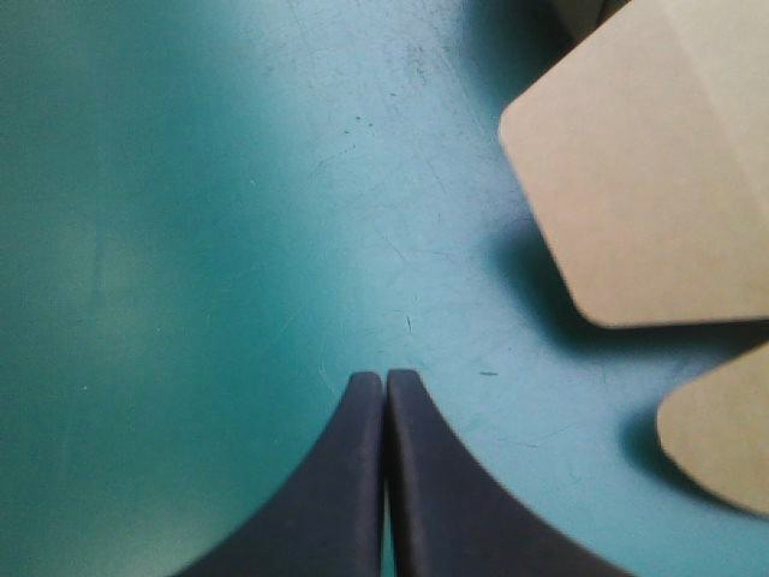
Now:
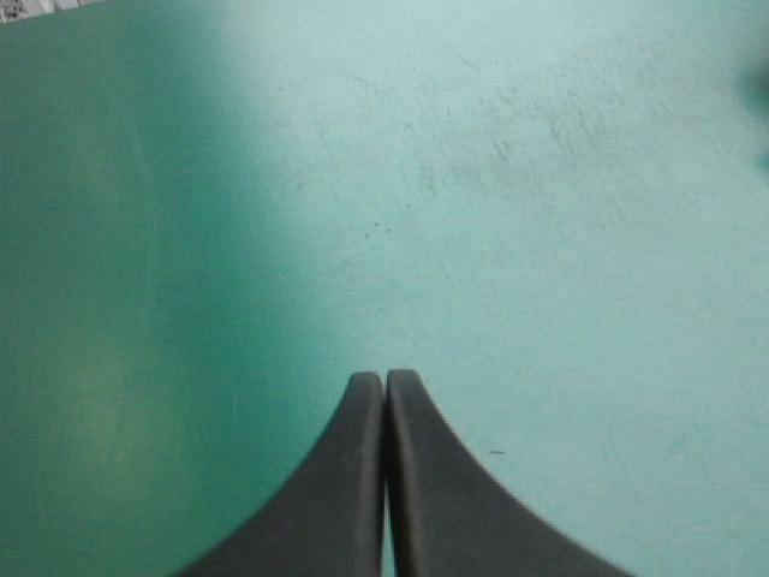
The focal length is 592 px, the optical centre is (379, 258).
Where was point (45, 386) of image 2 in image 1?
[1, 307]
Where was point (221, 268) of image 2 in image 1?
[184, 172]
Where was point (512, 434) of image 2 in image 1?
[505, 354]
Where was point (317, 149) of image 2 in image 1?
[287, 25]
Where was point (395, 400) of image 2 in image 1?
on the gripper
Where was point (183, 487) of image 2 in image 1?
[158, 414]
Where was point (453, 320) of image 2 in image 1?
[444, 229]
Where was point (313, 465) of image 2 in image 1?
on the gripper
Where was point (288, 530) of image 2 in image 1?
on the gripper
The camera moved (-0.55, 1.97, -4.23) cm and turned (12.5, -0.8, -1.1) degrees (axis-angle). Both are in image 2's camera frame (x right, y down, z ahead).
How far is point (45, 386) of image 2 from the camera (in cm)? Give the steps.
In image 1: (1, 307)
Lens distortion: small
With the camera's turn undone = (1, 307) rotated by (-12.5, 0.8, 1.1) degrees = (-5, 433)
Disparity in x = -5 − 45 = -50 px
Pixels from centre = -5 − 379 = -384 px
Depth = (focal length × move right − pixels from centre × move ahead) / disparity = (592 × (-0.55) − (-384) × (-4.23)) / (-50) = (-325.6 − 1624.32) / (-50) = -1949.92 / (-50) = 39.0 cm
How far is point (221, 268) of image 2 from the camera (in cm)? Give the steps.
In image 1: (184, 172)
Lens distortion: small
With the camera's turn undone = (184, 172) rotated by (-12.5, 0.8, 1.1) degrees = (195, 298)
Disparity in y = 298 − 268 = 30 px
Pixels from centre = 298 − 258 = 40 px
Depth = (focal length × move down − pixels from centre × move ahead) / disparity = (592 × 1.97 − 40 × (-4.23)) / 30 = (1166.24 − (-169.2)) / 30 = 1335.44 / 30 = 44.5 cm
